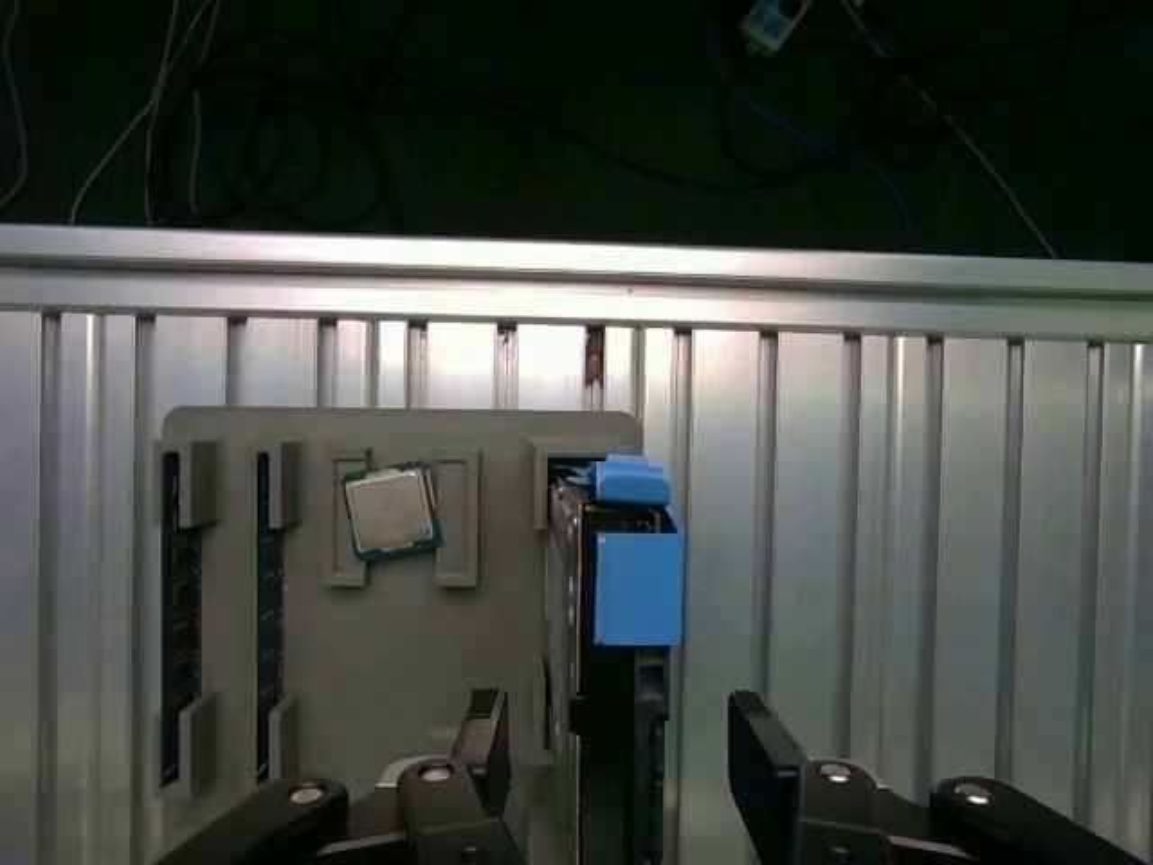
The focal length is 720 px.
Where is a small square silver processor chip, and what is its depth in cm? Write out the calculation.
Location: (390, 500)
Opposite edges: (349, 517), (433, 502)
Size in pixels = sqrt((433 - 349)^2 + (517 - 502)^2) = 85 px
True size: about 3.5 cm
Depth = focal length * true size / size in pixels = 720 * 3.5 / 85 = 29.6 cm
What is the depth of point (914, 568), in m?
0.333
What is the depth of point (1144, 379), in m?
0.337
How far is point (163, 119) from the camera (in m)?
1.125
